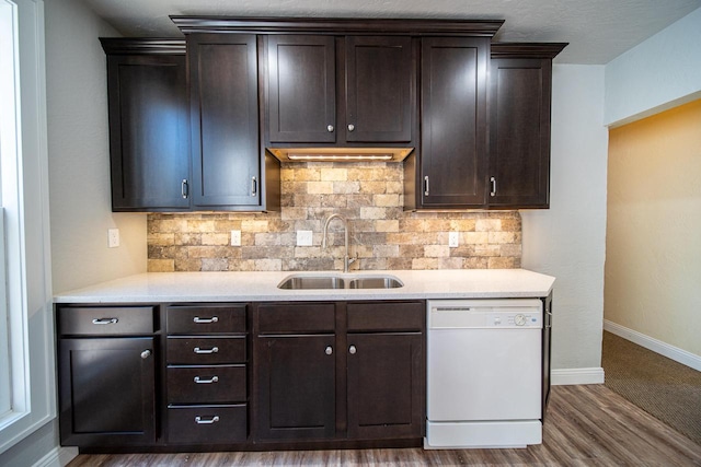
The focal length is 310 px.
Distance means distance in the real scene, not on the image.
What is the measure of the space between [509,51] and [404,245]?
4.83 ft

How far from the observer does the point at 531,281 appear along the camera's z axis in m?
1.91

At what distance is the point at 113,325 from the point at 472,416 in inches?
79.8

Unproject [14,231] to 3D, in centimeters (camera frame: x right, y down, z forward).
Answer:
(-163, -1, 149)

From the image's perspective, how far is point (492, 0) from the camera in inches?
69.8

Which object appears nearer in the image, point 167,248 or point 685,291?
point 167,248

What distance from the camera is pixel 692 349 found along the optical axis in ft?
9.00

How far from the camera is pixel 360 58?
6.23 feet

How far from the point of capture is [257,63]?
74.8 inches

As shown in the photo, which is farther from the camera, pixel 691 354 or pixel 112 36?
pixel 691 354

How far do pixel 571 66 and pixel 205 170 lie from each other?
9.45ft

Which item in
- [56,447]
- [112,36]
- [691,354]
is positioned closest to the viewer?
[56,447]

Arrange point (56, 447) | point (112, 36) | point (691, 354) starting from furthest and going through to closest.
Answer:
point (691, 354) → point (112, 36) → point (56, 447)

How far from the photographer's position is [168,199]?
79.1 inches

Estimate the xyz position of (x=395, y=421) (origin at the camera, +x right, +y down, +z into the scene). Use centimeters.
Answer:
(25, 105, 171)

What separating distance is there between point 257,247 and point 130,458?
4.64 feet

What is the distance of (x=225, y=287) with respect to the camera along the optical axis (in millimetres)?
1811

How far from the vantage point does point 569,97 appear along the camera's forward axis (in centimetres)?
244

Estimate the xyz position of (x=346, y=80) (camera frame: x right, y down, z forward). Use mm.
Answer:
(-24, -953, 1905)

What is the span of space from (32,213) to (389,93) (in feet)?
6.65

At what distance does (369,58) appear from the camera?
6.24ft

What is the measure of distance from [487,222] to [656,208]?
213 cm

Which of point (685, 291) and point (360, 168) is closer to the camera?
point (360, 168)
